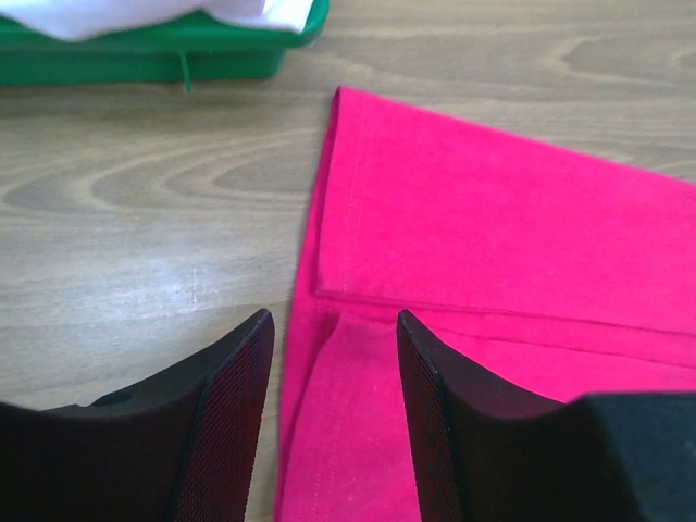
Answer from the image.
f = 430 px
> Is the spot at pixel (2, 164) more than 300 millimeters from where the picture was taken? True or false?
false
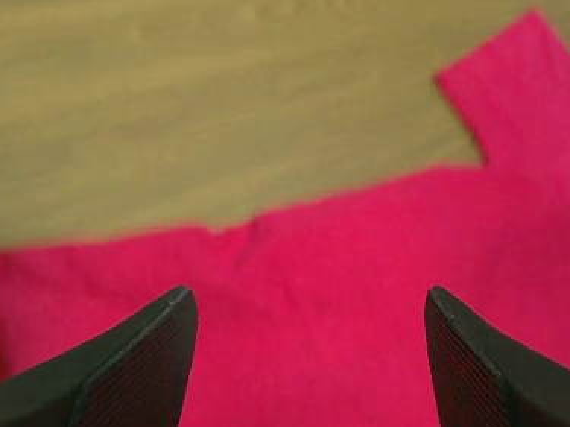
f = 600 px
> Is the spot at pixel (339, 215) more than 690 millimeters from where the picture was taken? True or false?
false
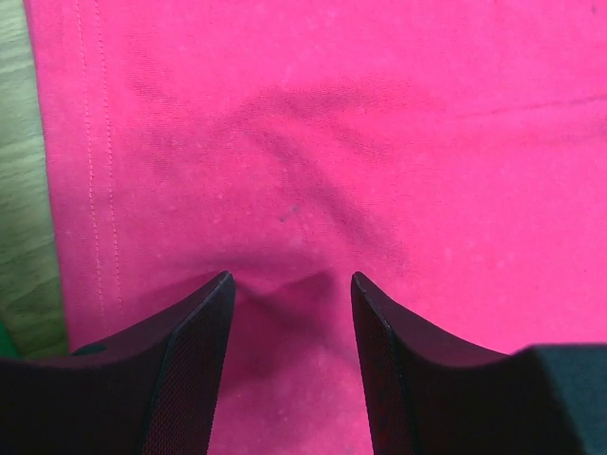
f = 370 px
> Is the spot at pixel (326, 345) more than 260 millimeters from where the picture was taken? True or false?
false
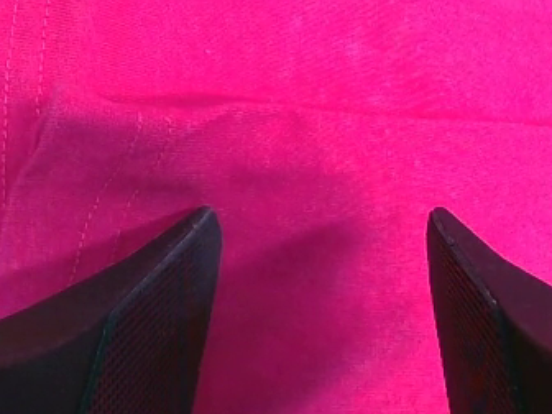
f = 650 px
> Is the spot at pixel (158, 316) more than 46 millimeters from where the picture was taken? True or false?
true
